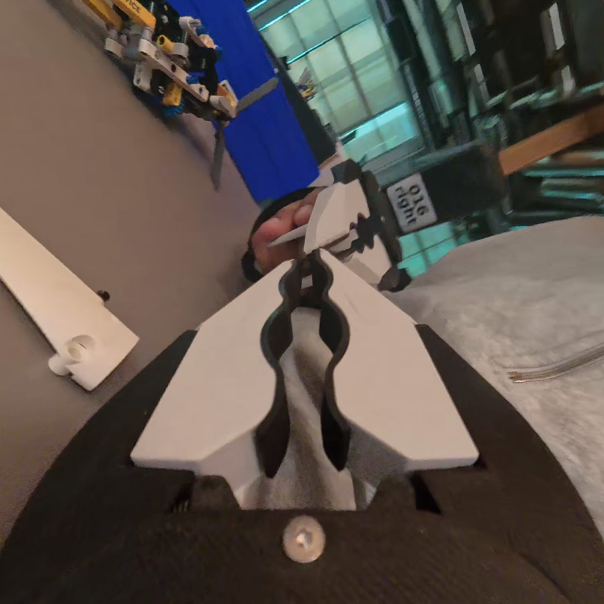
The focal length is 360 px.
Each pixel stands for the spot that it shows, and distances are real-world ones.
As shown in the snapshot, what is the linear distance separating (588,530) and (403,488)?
0.092 feet

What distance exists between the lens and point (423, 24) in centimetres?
445.7

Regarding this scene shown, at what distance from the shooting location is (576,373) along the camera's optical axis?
0.560 feet

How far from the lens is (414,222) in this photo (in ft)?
0.927

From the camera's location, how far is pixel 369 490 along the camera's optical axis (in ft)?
0.519

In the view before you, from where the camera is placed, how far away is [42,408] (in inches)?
4.27

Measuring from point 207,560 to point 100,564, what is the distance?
1.4 centimetres

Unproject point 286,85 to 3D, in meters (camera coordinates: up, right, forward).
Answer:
(0.301, -0.020, 0.485)

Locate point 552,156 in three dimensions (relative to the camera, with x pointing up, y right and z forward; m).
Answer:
(1.160, 1.976, 2.734)

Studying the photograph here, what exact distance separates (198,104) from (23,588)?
34.6 centimetres

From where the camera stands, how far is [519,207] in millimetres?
3799

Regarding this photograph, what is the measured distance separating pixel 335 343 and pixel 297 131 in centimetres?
43.3

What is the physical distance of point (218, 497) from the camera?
59mm

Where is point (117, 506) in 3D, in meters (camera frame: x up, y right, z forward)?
(-0.033, -0.030, 0.059)

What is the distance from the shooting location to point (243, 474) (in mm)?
71

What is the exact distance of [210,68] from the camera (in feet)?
0.969

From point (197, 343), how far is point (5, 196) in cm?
9.8
